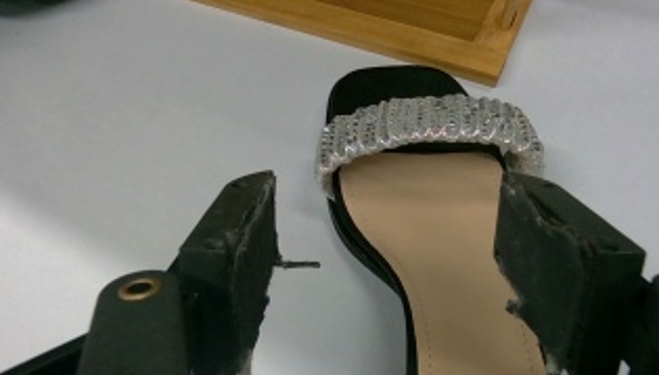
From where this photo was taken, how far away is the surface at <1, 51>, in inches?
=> 12.7
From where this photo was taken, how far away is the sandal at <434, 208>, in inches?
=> 8.0
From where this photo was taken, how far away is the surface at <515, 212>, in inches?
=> 3.6
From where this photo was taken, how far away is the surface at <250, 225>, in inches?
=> 3.3
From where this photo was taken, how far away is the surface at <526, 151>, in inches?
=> 7.1
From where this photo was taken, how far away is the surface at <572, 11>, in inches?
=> 10.6
